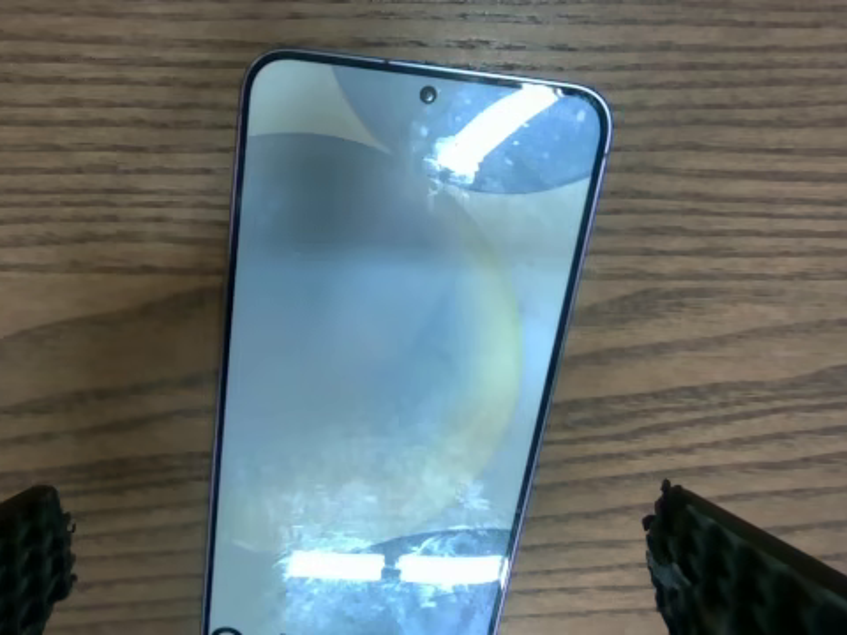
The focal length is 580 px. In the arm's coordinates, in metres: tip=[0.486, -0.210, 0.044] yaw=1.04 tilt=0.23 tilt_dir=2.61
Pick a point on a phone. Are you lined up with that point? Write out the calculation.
Phone: pixel (419, 166)
Going straight down, the gripper lands at: (339, 426)
Offset right in the picture ≈ 0.017 m
Offset up in the picture ≈ 0.058 m
Picture right, in the arm's axes = (cos(yaw), sin(yaw)) = (cos(1.04), sin(1.04)) = (0.506, 0.862)
Picture up, in the arm's axes = (-sin(yaw), cos(yaw)) = (-0.862, 0.506)
Move = offset right × picture right + offset up × picture up = 0.017 × (0.506, 0.862) + 0.058 × (-0.862, 0.506) = (-0.041, 0.044) m
Target = tip + move = (0.486, -0.210) + (-0.041, 0.044) = (0.445, -0.166) m
Distance to move = √((-0.041)² + 0.044²) = 0.060 m
Lined up (within 0.02 m)? 0.060 ≥ 0.02, so no
